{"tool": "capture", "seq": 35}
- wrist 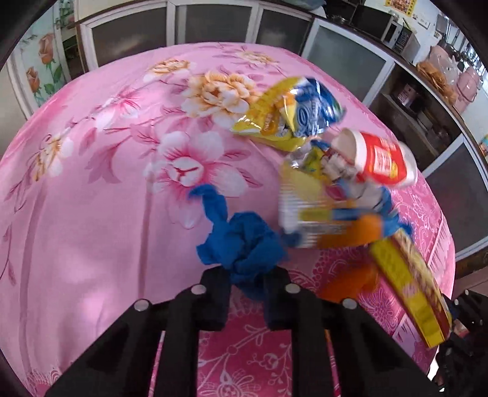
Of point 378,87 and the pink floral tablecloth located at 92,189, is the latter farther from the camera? No.
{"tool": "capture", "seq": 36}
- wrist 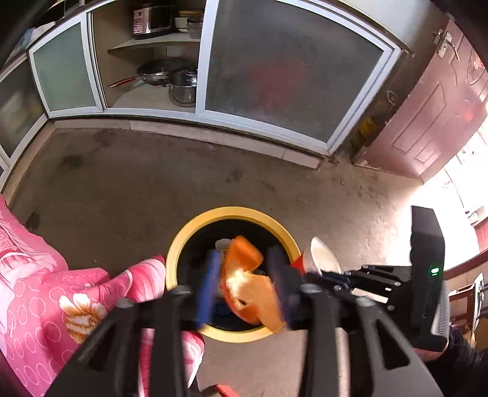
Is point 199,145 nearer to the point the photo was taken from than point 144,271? No.
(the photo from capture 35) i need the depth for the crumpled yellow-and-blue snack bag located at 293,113 Around 5.5 inches.
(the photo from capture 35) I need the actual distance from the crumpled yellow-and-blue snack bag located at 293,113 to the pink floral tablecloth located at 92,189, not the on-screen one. Around 7.5 inches.
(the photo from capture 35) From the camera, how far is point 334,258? Around 5.5 inches.
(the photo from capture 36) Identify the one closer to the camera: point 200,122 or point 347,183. Point 200,122.
